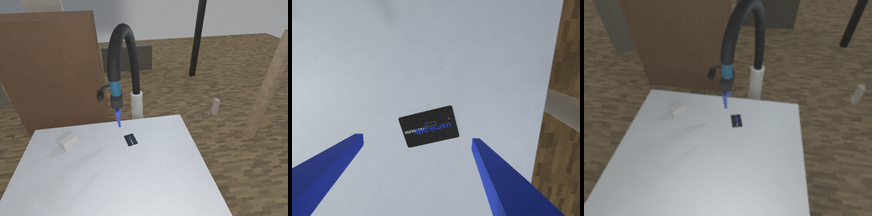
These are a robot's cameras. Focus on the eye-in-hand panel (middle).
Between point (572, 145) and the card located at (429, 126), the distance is 1.078 m.
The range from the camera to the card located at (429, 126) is 0.290 m.
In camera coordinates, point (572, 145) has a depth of 1.028 m.
